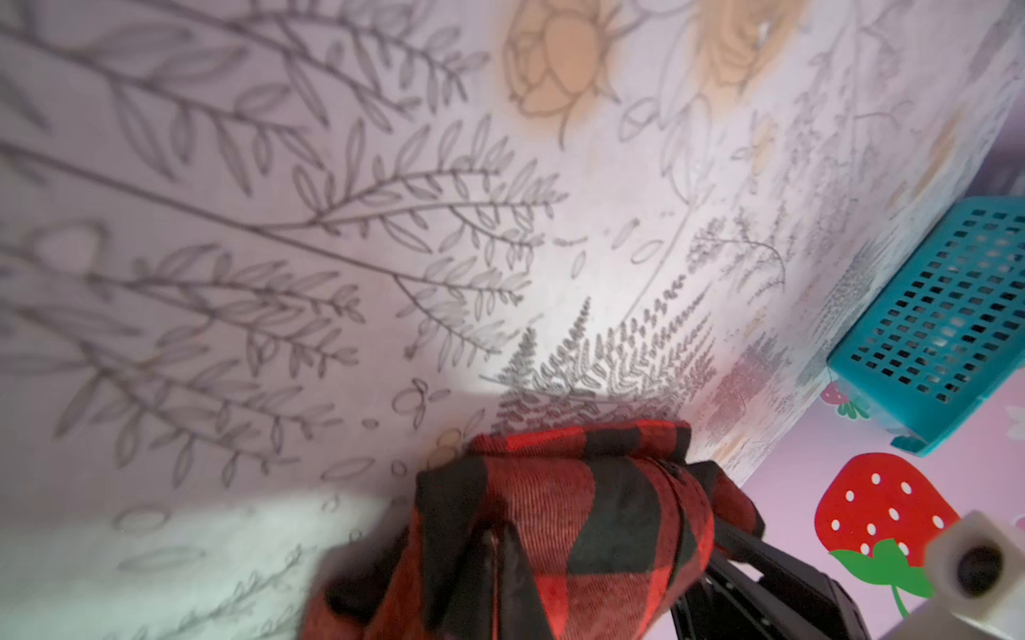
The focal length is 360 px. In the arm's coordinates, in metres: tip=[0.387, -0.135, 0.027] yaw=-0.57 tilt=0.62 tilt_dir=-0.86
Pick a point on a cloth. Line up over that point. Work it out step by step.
Cloth: at (560, 541)
Spot straight below the gripper: (467, 485)
Gap right in the image ≈ 0.015 m
Gap up in the image ≈ -0.007 m
Image right, in the arm's axes = (cos(yaw), sin(yaw)) = (cos(-0.57), sin(-0.57)) = (0.842, -0.540)
Image up, in the arm's axes = (-sin(yaw), cos(yaw)) = (0.540, 0.842)
Move = gap right × image right + gap up × image up = 0.015 × (0.842, -0.540) + (-0.007) × (0.540, 0.842) = (0.009, -0.014) m
Target = tip + move = (0.387, -0.135) + (0.009, -0.014) = (0.396, -0.149) m
Length of the move = √(0.009² + (-0.014)²) = 0.017 m
Lined up already (within 0.02 m)? 0.017 < 0.02, so yes
